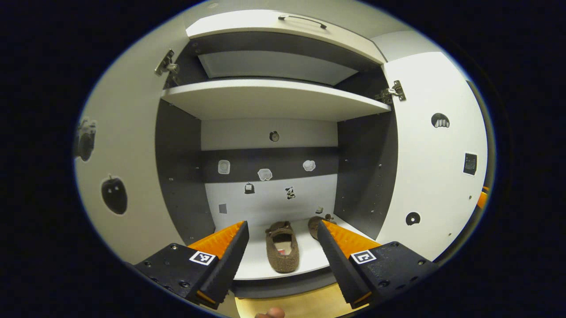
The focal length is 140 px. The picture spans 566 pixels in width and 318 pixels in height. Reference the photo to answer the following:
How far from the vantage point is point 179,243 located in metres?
0.189

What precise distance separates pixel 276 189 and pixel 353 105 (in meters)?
0.365

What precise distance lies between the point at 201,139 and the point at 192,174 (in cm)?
13.7

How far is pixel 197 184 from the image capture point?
0.348 meters

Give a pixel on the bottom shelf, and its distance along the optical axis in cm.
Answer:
(261,260), 29.4 cm

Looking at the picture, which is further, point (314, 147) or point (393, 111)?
point (314, 147)

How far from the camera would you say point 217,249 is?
0.270 feet

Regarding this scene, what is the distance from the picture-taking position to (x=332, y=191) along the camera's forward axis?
1.693ft

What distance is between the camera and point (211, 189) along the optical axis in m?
0.409

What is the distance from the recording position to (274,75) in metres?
0.389

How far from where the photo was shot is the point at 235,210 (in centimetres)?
43.6

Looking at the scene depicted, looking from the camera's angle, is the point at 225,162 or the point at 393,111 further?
the point at 225,162

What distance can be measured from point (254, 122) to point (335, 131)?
29.1cm

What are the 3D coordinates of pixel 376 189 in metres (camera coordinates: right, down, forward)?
(0.273, 0.096, 0.347)

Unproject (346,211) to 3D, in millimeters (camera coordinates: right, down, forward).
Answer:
(239, 218, 472)

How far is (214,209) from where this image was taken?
41.9 centimetres

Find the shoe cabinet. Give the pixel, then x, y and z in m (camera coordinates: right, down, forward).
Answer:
(269,99), at (-0.028, -0.144, 0.266)

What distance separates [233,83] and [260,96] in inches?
2.84
